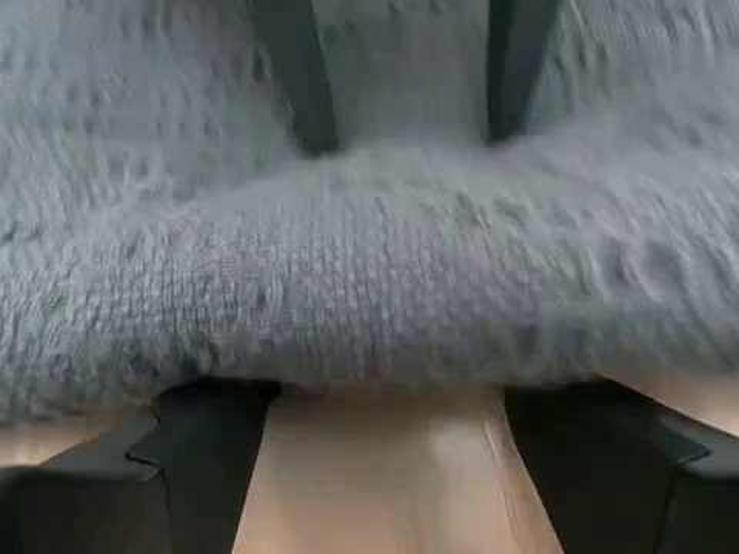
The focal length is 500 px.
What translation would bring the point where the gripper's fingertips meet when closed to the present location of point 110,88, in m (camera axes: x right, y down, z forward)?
(-0.074, -0.069, 0.018)

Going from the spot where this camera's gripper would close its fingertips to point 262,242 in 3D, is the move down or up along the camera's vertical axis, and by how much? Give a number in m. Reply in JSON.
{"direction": "up", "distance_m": 0.025}

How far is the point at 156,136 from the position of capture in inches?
4.88

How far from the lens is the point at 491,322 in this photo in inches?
3.15

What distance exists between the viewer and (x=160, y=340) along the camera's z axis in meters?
0.085

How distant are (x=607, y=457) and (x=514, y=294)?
0.027 m

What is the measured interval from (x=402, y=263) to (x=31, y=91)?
0.111 meters

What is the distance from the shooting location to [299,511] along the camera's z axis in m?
0.098

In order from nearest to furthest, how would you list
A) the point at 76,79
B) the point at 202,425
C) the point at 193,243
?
the point at 202,425 → the point at 193,243 → the point at 76,79

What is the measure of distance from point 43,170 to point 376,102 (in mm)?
83

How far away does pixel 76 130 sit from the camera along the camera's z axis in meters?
0.123

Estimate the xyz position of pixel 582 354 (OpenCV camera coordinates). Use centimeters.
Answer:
(3.5, 1.3, 8.3)

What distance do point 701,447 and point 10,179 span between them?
14.4cm

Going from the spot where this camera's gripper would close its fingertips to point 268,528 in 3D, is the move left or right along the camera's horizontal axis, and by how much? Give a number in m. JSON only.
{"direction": "left", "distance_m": 0.025}

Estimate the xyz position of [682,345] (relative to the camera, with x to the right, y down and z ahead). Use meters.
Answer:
(0.050, 0.011, 0.081)

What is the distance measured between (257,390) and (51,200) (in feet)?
0.224

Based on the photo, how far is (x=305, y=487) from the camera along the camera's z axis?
0.100 metres

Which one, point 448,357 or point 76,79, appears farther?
point 76,79

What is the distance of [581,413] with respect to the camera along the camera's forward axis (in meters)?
0.078

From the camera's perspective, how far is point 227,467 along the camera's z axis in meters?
0.076

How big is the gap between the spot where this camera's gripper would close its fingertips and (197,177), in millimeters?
64

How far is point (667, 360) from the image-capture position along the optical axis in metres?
0.082

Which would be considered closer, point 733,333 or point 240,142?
point 733,333

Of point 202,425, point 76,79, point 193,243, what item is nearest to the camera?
point 202,425

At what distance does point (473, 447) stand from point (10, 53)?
0.494ft

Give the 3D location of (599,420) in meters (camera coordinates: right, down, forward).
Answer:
(0.033, 0.021, 0.074)
